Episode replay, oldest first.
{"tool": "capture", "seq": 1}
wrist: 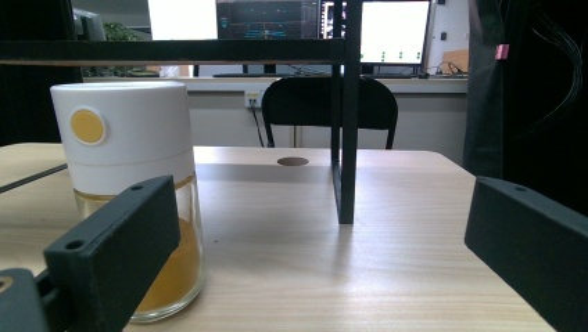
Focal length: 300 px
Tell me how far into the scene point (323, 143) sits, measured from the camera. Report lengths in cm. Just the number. 161.0
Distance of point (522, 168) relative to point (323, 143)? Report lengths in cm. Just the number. 87.4
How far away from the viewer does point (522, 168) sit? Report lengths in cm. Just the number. 122.2
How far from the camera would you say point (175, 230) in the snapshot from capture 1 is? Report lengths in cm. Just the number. 9.1
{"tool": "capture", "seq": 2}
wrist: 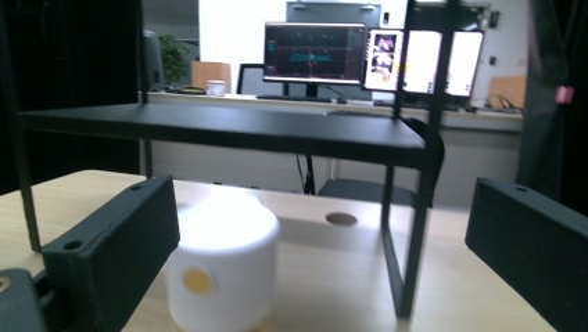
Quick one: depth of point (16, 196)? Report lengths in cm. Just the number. 52.3
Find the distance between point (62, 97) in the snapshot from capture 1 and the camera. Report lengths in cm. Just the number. 15.1
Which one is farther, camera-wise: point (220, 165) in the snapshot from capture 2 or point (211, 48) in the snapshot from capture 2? point (211, 48) in the snapshot from capture 2
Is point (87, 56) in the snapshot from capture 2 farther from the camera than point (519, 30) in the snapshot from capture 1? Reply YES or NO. YES
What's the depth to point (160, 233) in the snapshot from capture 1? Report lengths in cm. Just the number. 8.1
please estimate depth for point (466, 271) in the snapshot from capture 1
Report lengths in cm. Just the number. 23.7
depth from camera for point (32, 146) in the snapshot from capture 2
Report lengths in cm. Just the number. 125.6
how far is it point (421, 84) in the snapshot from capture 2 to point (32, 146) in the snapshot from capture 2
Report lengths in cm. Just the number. 193.1
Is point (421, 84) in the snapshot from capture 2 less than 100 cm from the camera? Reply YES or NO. NO
